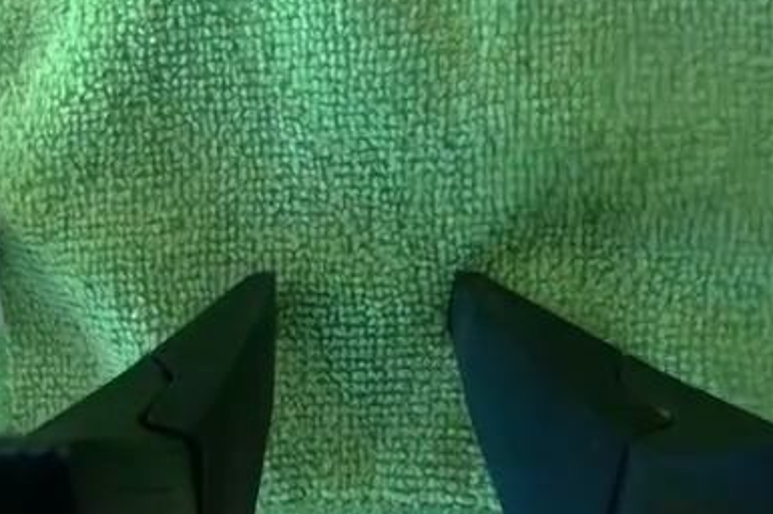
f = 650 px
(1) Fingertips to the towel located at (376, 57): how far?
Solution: About 4.1 centimetres from the towel located at (376, 57).
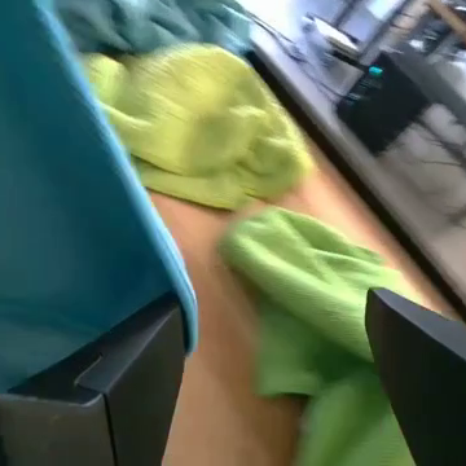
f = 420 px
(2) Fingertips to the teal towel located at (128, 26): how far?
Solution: About 31.5 centimetres from the teal towel located at (128, 26).
